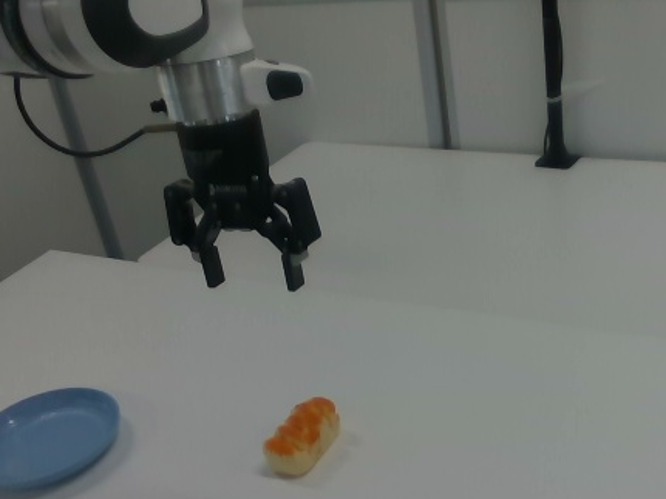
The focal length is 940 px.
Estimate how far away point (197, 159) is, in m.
0.822
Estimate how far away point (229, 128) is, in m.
0.809
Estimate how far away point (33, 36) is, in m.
0.715
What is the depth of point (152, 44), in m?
0.706
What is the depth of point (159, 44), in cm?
71.2
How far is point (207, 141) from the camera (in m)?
0.810
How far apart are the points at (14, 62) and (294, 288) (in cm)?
29.8
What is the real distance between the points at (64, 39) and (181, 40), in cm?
8.6
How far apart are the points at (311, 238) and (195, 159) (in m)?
0.122
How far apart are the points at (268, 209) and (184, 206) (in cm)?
8.4
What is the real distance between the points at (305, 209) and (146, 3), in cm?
22.4
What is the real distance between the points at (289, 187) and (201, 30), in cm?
15.1
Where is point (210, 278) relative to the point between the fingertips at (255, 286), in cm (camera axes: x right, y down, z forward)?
-4.4, -0.8, 0.4
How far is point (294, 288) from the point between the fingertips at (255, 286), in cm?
5.0
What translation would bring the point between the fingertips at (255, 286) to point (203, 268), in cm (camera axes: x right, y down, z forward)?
-5.1, -1.8, 0.1
